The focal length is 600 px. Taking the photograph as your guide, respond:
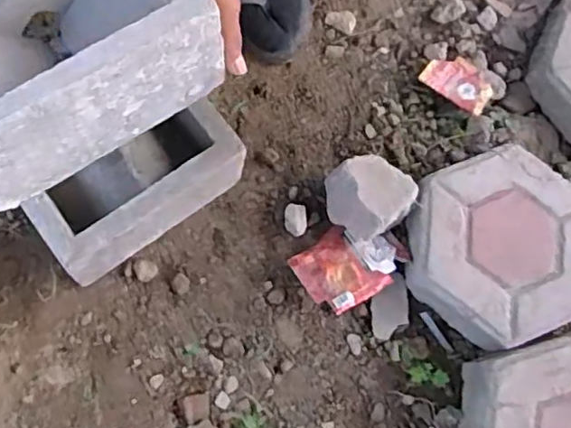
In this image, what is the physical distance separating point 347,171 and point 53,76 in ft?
1.149

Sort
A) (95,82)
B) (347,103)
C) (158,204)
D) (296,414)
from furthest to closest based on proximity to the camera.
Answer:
1. (347,103)
2. (296,414)
3. (158,204)
4. (95,82)

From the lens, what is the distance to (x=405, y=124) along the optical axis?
2.423 ft

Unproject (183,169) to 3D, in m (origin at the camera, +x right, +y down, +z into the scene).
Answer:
(-0.097, -0.043, 0.569)

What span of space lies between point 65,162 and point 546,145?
0.571 meters

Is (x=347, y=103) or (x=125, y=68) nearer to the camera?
(x=125, y=68)

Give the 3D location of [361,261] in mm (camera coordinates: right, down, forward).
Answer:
(82, 51, 657)

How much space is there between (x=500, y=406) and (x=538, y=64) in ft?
1.348

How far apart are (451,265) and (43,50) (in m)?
0.442

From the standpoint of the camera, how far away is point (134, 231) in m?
0.572

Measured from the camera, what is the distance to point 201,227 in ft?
2.159

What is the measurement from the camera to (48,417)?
0.573 meters

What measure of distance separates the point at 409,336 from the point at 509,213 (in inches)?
6.74

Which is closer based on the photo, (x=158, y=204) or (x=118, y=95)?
(x=118, y=95)

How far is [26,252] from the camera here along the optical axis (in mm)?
621

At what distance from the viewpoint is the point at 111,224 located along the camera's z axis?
54.8 cm

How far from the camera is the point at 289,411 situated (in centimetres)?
62.7

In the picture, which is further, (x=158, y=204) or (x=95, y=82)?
(x=158, y=204)

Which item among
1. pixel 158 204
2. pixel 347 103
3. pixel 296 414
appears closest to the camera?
pixel 158 204

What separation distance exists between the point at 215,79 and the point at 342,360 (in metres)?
0.340

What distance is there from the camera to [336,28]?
75.6 centimetres

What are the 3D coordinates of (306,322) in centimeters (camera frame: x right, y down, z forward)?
(2.2, 11.6, 65.2)

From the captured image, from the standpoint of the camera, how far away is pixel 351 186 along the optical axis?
64.6 cm
